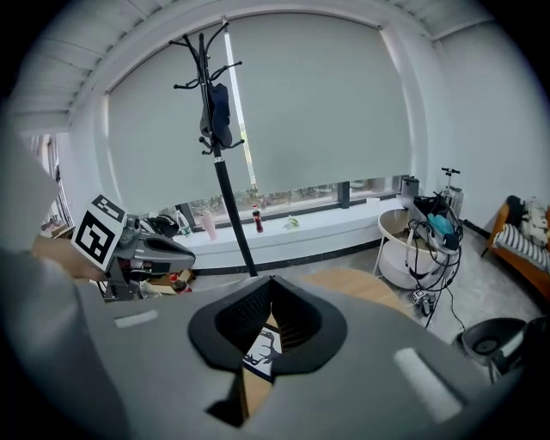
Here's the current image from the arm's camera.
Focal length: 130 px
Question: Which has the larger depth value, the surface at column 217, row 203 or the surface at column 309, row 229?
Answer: The surface at column 217, row 203

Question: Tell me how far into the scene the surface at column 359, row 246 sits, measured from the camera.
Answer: About 110.4 centimeters

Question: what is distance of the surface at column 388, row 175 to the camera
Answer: About 104.2 centimeters

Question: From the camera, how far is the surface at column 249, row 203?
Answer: About 127.6 centimeters

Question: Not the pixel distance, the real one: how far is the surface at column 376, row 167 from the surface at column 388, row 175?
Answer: About 19.7 centimeters

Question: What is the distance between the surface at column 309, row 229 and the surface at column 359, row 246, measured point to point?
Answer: About 58.7 centimeters

